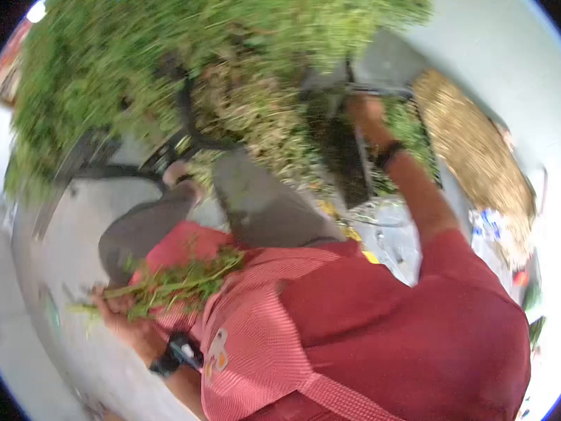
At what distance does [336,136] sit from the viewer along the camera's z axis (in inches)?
36.05

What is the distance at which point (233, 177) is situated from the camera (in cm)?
44.9

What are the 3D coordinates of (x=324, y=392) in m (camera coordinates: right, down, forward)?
(0.035, 0.150, 0.128)

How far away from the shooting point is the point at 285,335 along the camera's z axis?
0.188m

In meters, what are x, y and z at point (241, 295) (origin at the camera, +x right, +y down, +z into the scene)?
(-0.055, 0.119, 0.285)

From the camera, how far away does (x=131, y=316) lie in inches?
9.61

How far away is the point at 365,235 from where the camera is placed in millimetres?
950

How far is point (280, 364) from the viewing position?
16.4 centimetres

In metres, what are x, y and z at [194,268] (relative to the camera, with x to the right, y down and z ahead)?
(-0.140, 0.093, 0.323)

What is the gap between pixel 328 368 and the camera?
0.472ft

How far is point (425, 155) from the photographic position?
673mm

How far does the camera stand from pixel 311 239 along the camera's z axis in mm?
401
